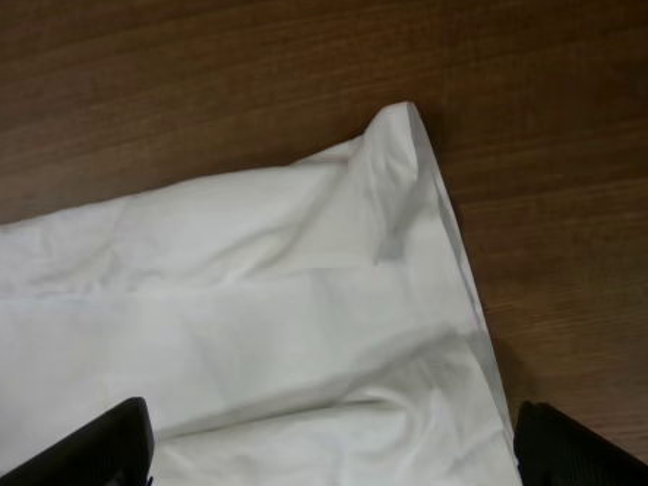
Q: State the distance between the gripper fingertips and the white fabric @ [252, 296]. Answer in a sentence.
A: It's 17.1 cm.
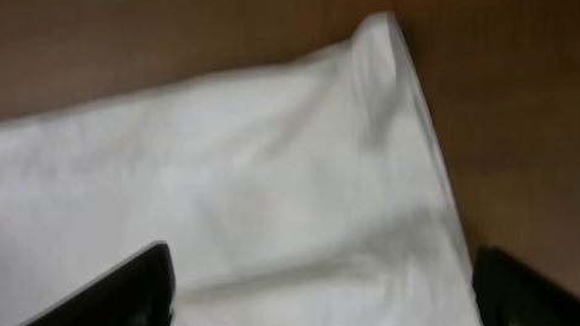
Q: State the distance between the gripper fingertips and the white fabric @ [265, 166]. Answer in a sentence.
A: It's 16.9 cm.
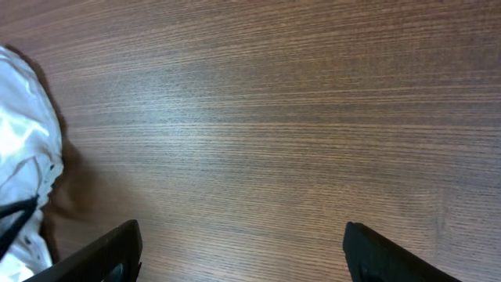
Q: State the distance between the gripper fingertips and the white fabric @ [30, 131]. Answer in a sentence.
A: It's 32.8 cm.
